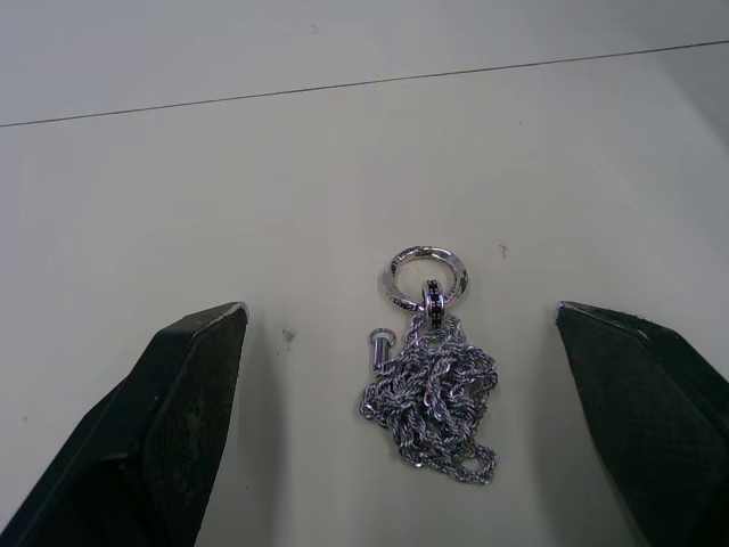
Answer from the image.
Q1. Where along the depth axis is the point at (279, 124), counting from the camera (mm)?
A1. 158 mm or so.

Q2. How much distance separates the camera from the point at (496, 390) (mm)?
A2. Around 100 mm.

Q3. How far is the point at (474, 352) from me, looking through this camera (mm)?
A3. Maybe 102 mm.

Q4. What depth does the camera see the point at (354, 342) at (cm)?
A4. Close to 11 cm.

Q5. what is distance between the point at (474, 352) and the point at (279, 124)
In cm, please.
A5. About 11 cm, straight-line.

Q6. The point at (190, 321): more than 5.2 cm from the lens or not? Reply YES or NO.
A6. YES

